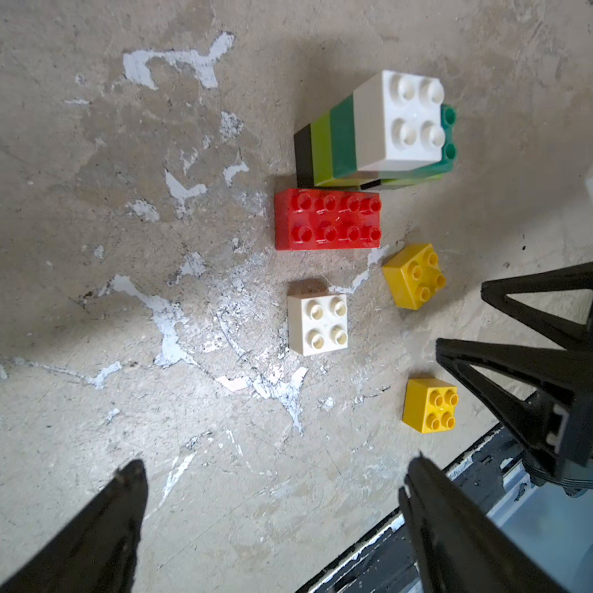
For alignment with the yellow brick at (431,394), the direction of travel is right.
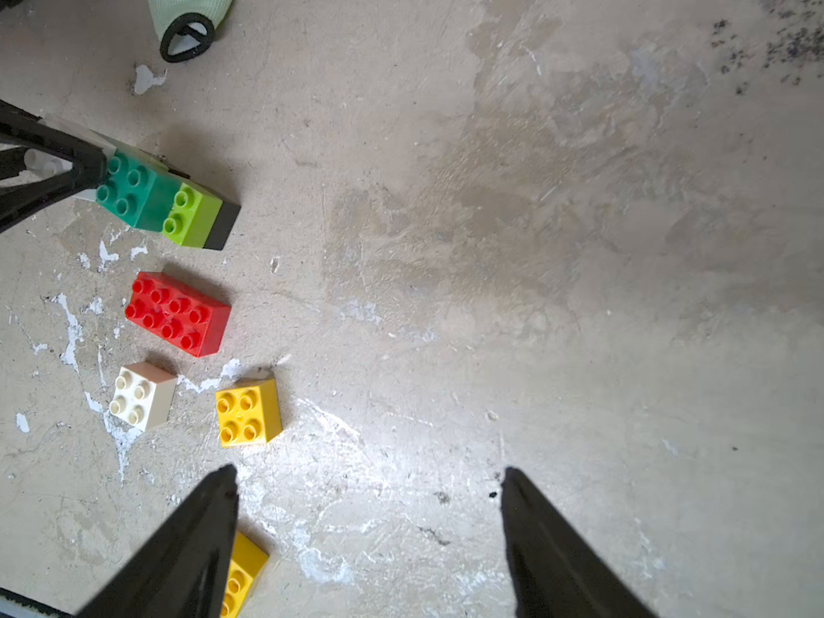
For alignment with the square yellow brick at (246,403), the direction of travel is left.
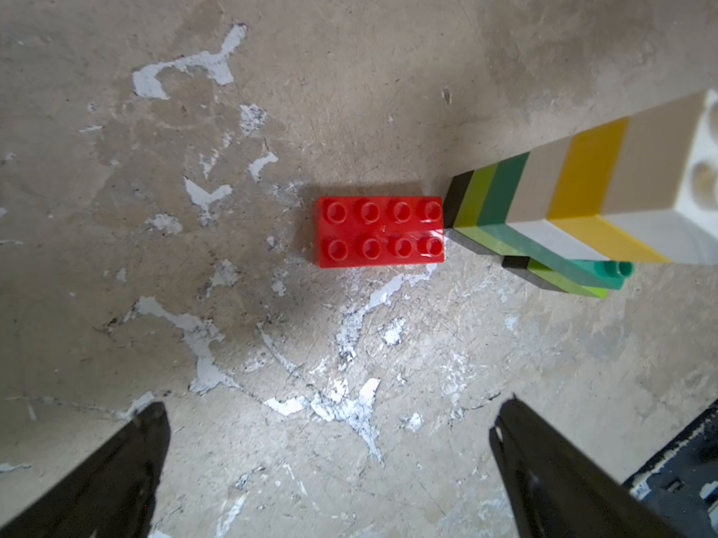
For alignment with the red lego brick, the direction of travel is right.
